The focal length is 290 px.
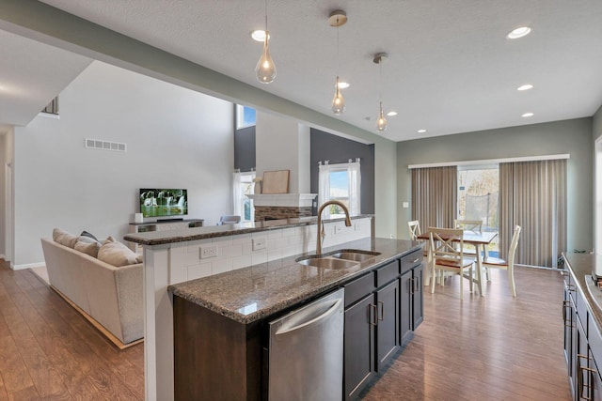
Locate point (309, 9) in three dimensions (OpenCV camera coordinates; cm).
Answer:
(6, -135, 209)

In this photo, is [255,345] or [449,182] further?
[449,182]

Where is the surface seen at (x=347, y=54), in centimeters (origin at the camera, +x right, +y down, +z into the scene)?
(44, -137, 276)

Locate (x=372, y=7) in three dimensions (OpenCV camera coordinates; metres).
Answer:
(0.50, -1.35, 2.06)

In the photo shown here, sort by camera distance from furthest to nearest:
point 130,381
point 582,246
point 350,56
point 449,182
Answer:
point 449,182 > point 582,246 > point 350,56 > point 130,381

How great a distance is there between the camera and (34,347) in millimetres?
2609

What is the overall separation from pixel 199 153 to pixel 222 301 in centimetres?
780

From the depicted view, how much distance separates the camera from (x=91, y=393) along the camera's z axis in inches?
80.3

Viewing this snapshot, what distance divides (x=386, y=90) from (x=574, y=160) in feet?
12.9

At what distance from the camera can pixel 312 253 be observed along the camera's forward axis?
7.98ft

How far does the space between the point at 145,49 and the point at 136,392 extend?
8.97ft

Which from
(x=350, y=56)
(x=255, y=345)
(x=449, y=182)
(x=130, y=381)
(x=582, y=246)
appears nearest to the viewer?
(x=255, y=345)

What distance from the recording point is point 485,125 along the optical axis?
5508 mm

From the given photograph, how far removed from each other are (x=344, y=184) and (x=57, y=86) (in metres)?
5.19

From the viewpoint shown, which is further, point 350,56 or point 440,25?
point 350,56

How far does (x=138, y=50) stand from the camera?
2.55m

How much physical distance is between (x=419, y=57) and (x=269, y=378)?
292 cm

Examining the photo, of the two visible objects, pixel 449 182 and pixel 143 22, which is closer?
pixel 143 22

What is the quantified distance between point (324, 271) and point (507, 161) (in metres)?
5.45

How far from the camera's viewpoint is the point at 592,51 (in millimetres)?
2662

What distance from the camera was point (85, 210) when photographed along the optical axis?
251 inches

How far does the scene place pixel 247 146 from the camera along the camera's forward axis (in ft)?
29.1

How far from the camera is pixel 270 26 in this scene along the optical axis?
231cm
